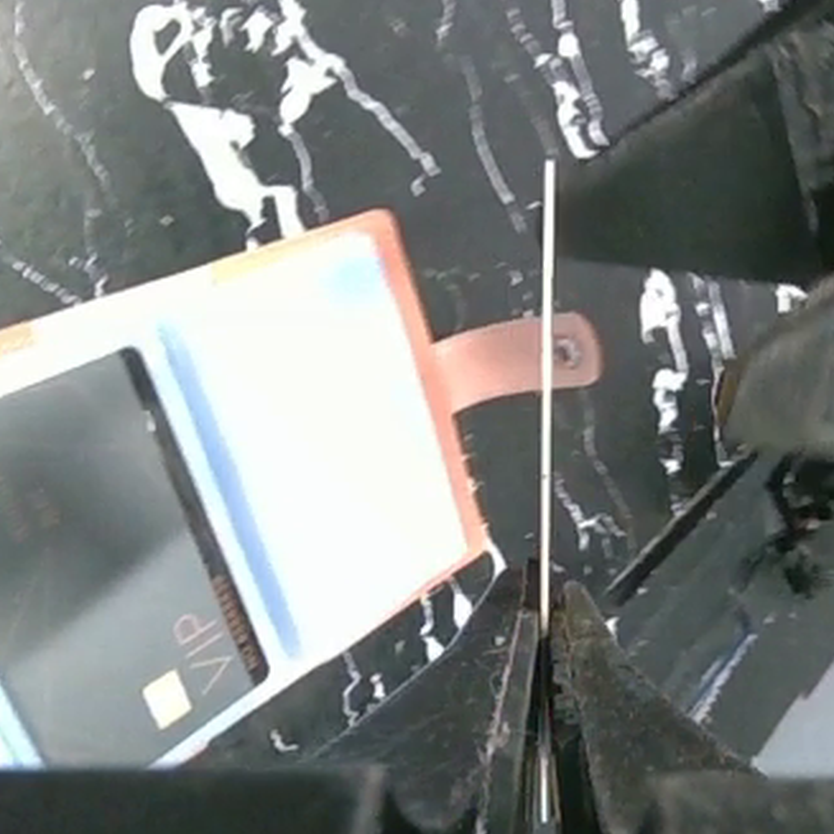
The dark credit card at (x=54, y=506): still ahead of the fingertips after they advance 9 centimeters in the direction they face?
nope
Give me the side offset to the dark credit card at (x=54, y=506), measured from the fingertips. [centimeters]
left: 10 centimeters
